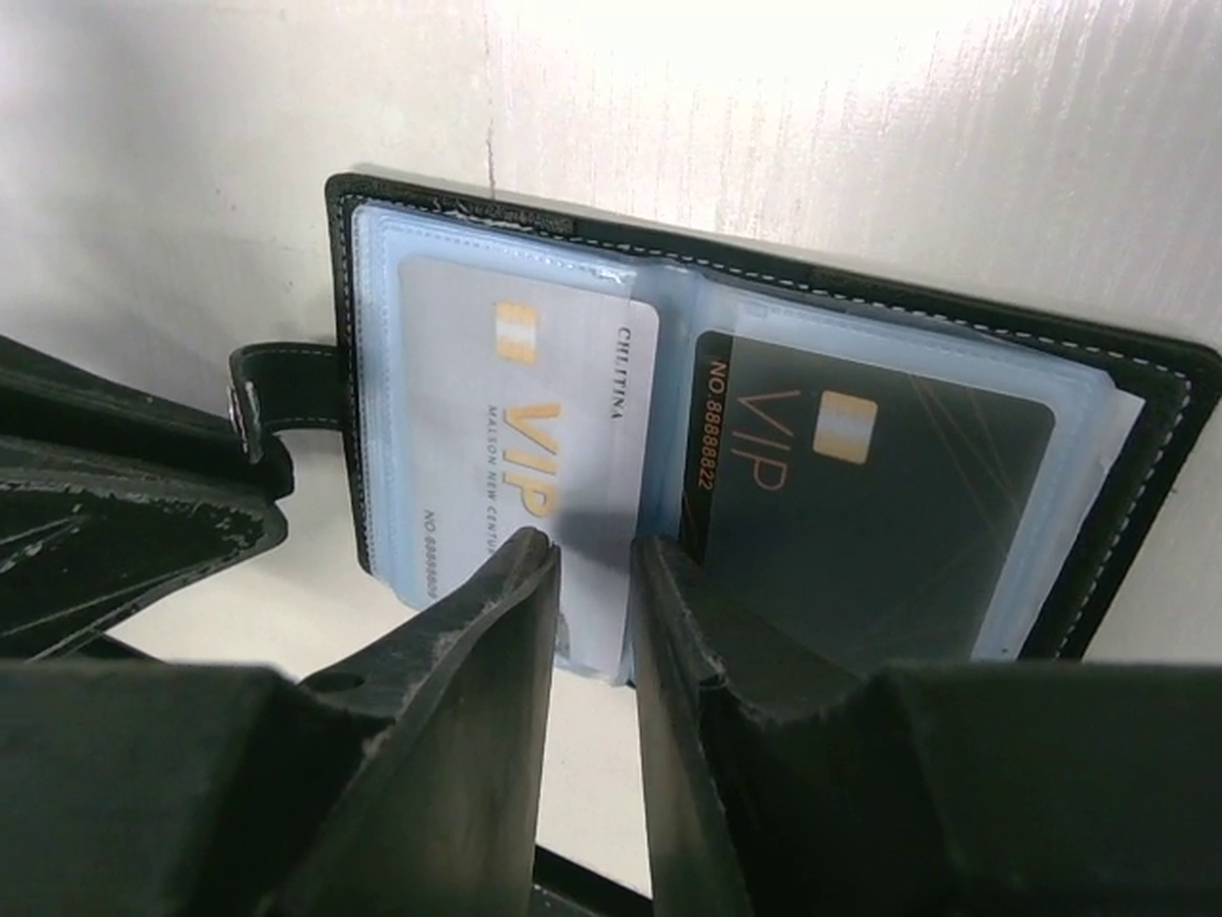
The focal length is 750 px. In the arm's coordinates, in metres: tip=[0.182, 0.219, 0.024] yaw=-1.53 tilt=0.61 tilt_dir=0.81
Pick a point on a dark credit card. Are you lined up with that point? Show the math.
Dark credit card: pixel (854, 491)
Where the gripper would land if lowered vertically: (603, 552)
Offset right in the image ≈ 0.045 m
Offset up in the image ≈ 0.022 m
Image right, in the arm's axes = (cos(yaw), sin(yaw)) = (cos(-1.53), sin(-1.53)) = (0.041, -0.999)
Image up, in the arm's axes = (-sin(yaw), cos(yaw)) = (0.999, 0.041)
Move = offset right × image right + offset up × image up = 0.045 × (0.041, -0.999) + 0.022 × (0.999, 0.041) = (0.024, -0.044) m
Target = tip + move = (0.182, 0.219) + (0.024, -0.044) = (0.206, 0.175) m
Distance to move = √(0.024² + (-0.044)²) = 0.050 m
Lined up (within 0.02 m)? 0.050 ≥ 0.02, so no
